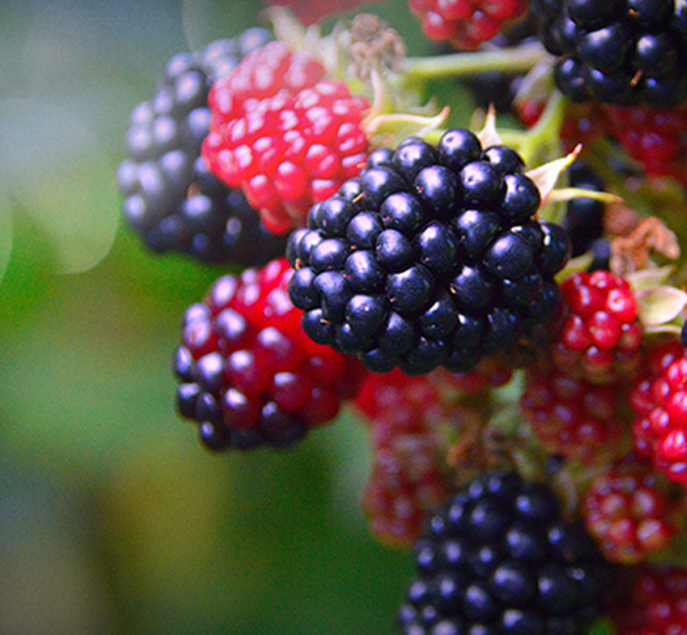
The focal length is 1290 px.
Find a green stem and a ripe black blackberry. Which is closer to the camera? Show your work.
Green stem: at (474, 63), depth ≈ 12.6 cm
Ripe black blackberry: at (427, 258), depth ≈ 10.4 cm
Depths: 10.4 < 12.6
Closer to the camera: ripe black blackberry
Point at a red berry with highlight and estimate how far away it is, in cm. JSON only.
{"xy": [256, 366], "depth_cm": 12.0}
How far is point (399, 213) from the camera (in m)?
0.104
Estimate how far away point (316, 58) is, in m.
0.125
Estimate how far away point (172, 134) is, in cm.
13.0
